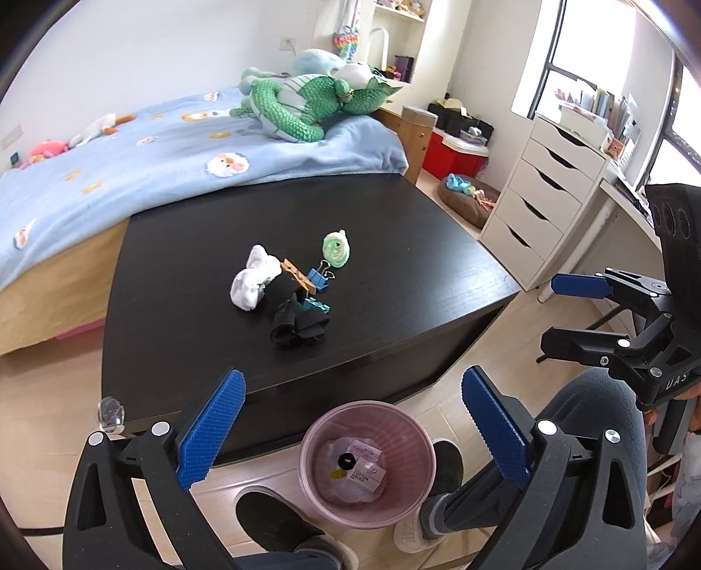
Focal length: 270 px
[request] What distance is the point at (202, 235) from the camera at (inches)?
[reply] 13.5 inches
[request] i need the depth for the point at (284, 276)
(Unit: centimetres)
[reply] 27.4 centimetres
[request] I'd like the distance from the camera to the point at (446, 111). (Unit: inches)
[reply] 53.0 inches
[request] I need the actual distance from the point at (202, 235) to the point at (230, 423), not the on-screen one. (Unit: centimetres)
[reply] 33.7 centimetres
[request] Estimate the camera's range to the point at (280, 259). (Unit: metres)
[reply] 0.334 metres
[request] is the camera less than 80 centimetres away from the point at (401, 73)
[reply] no
